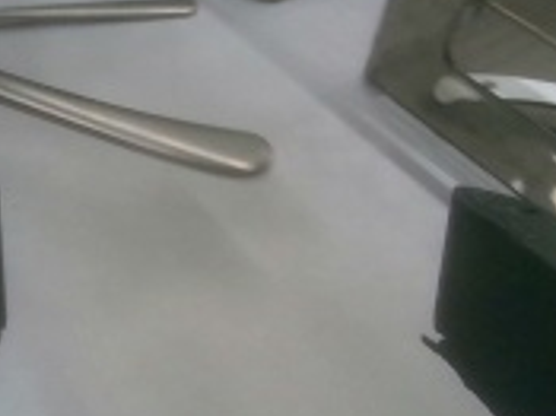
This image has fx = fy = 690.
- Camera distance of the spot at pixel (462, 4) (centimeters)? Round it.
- The camera is 25cm from the spot at pixel (462, 4).
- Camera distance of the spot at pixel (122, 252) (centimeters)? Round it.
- The camera is 23cm from the spot at pixel (122, 252).
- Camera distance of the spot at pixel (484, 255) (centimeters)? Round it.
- The camera is 10cm from the spot at pixel (484, 255).
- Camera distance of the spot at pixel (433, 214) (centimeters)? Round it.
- The camera is 26cm from the spot at pixel (433, 214).
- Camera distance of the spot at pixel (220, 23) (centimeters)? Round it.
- The camera is 32cm from the spot at pixel (220, 23).
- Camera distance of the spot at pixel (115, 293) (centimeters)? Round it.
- The camera is 22cm from the spot at pixel (115, 293).
